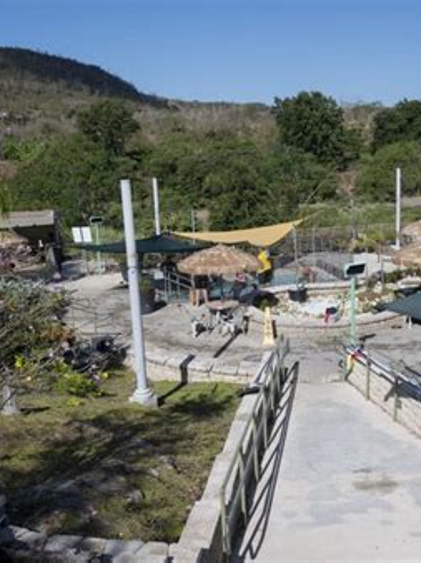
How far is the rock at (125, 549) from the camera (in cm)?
500.8
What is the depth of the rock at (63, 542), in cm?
500.2
